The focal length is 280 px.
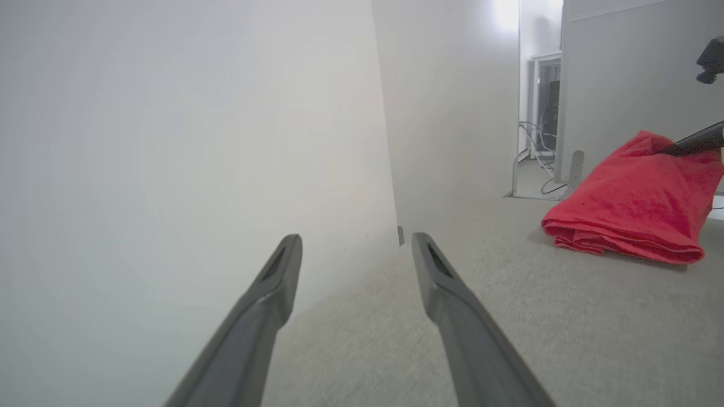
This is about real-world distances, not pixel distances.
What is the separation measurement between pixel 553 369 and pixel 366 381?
0.419 feet

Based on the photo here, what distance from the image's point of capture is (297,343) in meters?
0.255

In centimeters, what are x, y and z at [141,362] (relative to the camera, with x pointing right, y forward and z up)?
(-26.0, 31.2, -19.8)

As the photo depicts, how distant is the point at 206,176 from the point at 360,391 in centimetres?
29.4

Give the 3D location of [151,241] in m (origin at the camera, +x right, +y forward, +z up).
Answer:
(-0.243, 0.312, -0.054)

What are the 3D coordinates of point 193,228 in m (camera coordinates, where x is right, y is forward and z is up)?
(-0.210, 0.340, -0.042)

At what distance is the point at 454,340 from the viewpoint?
0.067m

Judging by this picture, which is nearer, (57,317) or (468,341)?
(468,341)

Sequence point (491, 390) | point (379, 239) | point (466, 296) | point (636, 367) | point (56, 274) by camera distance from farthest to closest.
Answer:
point (379, 239), point (56, 274), point (636, 367), point (466, 296), point (491, 390)

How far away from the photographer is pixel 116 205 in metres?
0.286

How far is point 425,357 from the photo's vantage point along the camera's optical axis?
209 mm

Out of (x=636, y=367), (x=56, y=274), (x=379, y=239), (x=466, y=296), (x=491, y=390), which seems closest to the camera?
(x=491, y=390)

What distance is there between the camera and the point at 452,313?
0.071 meters

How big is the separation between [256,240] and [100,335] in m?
0.194

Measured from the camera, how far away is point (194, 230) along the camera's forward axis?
0.341 meters

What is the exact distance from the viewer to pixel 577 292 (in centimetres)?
24.6

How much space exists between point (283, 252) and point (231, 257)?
1.073ft

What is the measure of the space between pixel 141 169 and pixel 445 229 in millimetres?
404

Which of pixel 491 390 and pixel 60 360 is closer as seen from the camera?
pixel 491 390

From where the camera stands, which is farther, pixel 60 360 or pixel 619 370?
pixel 60 360

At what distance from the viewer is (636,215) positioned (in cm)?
30.9

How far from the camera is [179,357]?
340 millimetres

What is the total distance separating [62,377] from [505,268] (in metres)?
0.480
